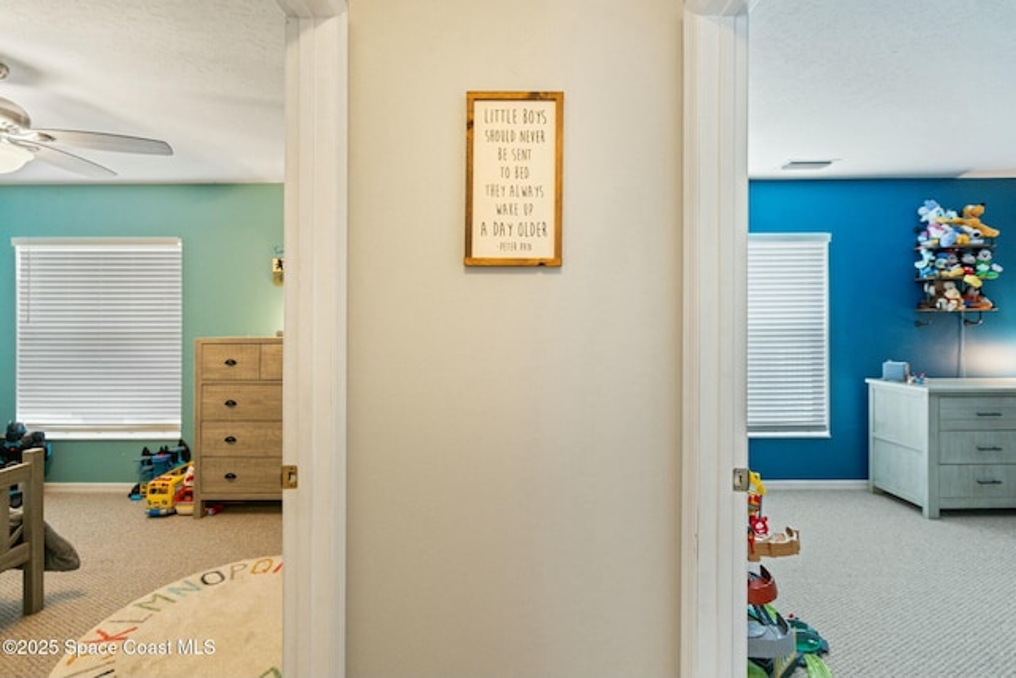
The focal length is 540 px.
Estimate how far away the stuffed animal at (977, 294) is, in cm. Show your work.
Endpoints: (966, 274), (985, 311)
True span: about 31.0 cm
Span in the image = sqrt((985 - 966)^2 + (311 - 274)^2) = 42 px
Depth = focal length * true span / span in the image = 540 * 31.0 / 42 = 398.6 cm
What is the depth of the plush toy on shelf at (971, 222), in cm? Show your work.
Endpoints: (951, 218), (997, 237)
True span: about 36.7 cm
Span in the image = sqrt((997 - 951)^2 + (237 - 218)^2) = 50 px
Depth = focal length * true span / span in the image = 540 * 36.7 / 50 = 396.4 cm
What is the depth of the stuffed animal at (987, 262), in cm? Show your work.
Endpoints: (988, 248), (988, 280)
True span: about 23.1 cm
Span in the image = 280 - 248 = 32 px
Depth = focal length * true span / span in the image = 540 * 23.1 / 32 = 389.8 cm
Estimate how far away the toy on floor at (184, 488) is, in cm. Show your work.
Endpoints: (186, 464), (186, 515)
True span: about 35.6 cm
Span in the image = 515 - 464 = 51 px
Depth = focal length * true span / span in the image = 540 * 35.6 / 51 = 376.9 cm
